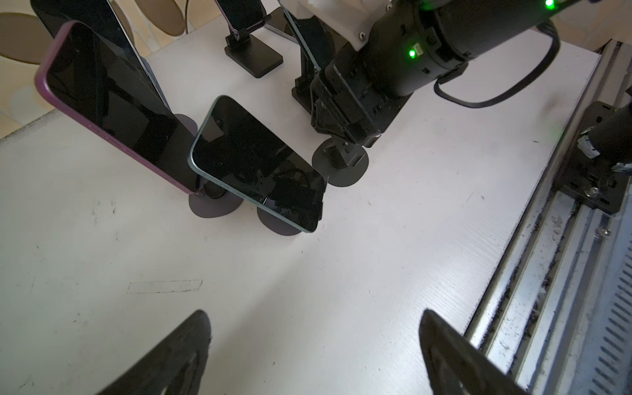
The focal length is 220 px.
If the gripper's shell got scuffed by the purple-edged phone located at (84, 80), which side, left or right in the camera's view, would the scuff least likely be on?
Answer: right
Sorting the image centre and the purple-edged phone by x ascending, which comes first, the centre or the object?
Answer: the object
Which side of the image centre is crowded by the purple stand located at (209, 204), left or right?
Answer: left
